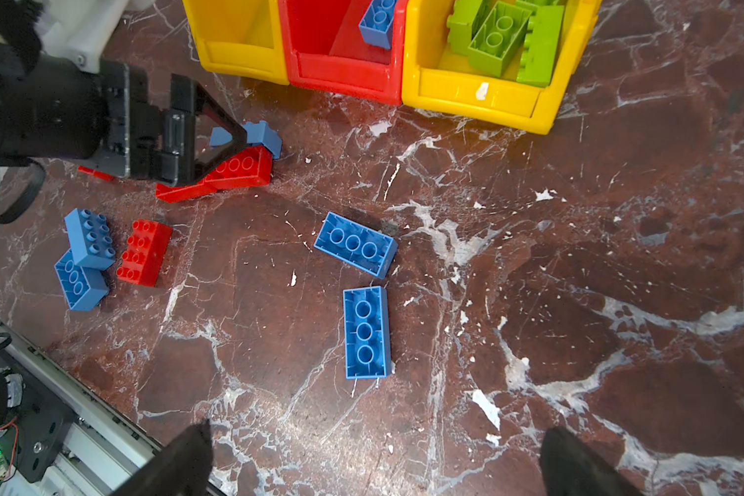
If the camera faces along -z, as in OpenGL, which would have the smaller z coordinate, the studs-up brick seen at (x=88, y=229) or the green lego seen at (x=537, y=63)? The studs-up brick
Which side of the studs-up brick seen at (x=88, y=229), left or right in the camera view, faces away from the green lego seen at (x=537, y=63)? Left
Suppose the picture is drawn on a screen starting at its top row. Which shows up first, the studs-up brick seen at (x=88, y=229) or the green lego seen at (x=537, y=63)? The green lego
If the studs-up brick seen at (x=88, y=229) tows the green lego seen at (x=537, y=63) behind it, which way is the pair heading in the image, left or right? Left
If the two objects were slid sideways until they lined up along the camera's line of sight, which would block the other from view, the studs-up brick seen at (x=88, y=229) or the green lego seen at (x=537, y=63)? The green lego
